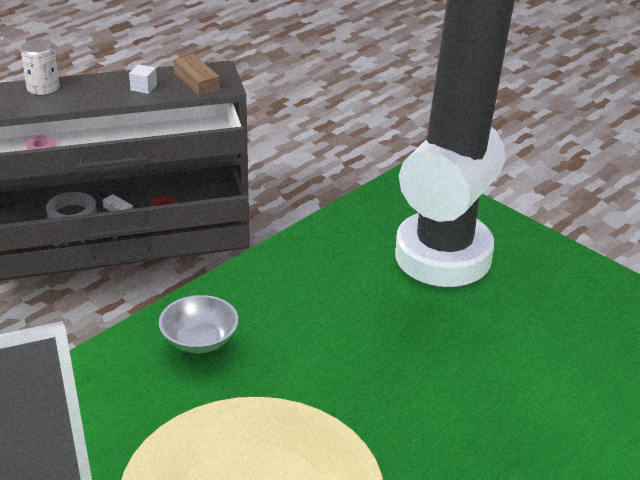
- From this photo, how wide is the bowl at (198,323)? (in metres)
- Edge to edge, the bowl at (198,323) spans 0.08 m.
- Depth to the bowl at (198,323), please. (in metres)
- Looking through the camera, the bowl at (198,323) is about 1.22 m away.
